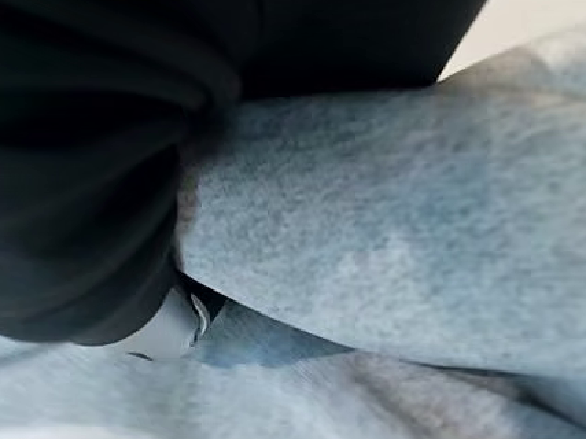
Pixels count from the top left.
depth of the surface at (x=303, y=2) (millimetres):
78
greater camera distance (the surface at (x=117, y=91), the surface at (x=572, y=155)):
surface at (x=572, y=155)
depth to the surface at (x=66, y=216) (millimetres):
71
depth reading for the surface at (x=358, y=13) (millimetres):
83
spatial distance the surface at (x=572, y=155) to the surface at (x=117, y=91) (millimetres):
87
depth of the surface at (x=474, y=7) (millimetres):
88
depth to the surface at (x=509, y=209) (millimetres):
95
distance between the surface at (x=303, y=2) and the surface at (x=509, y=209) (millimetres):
58
